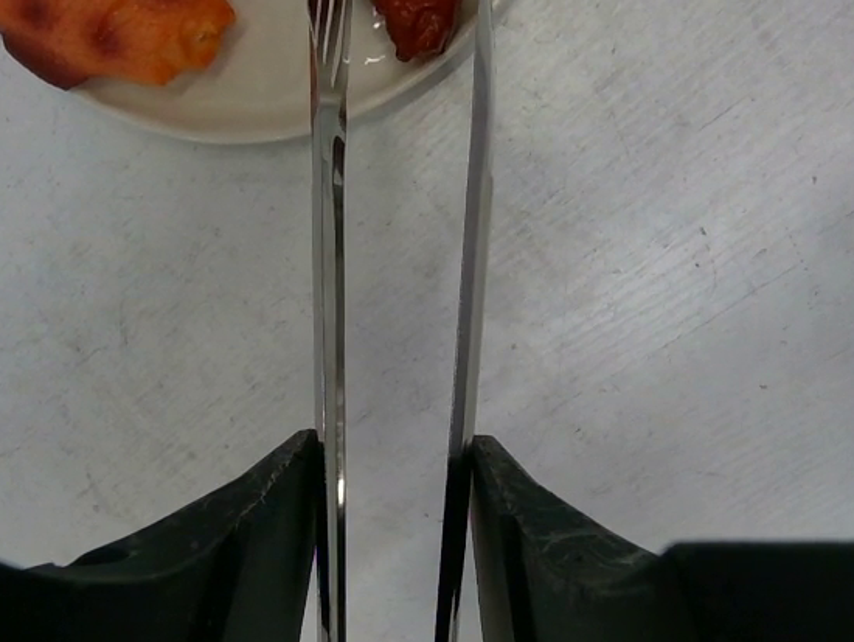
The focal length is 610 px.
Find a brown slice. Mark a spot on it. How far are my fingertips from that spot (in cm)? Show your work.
Where the fingertips would meet: at (394, 447), depth ≈ 14.9 cm
Brown slice: at (72, 42), depth ≈ 17.1 cm
Forward = object depth - fingertip depth = 17.1 - 14.9 = 2.2 cm
Right of the fingertips ≈ -9.3 cm
Down from the fingertips ≈ -11.2 cm
Straight-line distance = √(forward² + right² + down²) = √(2.2² + (-9.3)² + (-11.2)²) = 14.7 cm
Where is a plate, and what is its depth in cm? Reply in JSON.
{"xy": [253, 94], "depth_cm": 18.9}
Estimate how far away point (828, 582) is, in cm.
3.2
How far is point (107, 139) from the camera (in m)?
0.206
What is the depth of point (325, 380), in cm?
22.7
